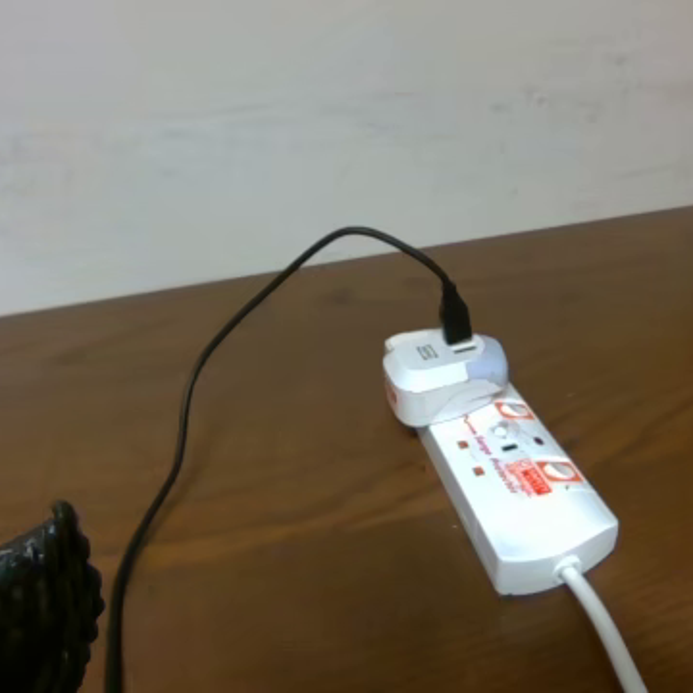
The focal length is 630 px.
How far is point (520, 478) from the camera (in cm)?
30.8
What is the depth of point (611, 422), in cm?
38.1
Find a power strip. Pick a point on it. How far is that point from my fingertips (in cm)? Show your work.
Where the fingertips would meet: pixel (387, 572), depth ≈ 9.5 cm
Power strip: pixel (538, 518), depth ≈ 28.6 cm
Forward = object depth − fingertip depth = 28.6 − 9.5 = 19.1 cm
Right of the fingertips ≈ 6.9 cm
Down from the fingertips ≈ 4.6 cm
Straight-line distance = √(forward² + right² + down²) = √(19.1² + 6.9² + 4.6²) = 20.8 cm
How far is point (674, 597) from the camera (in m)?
0.272
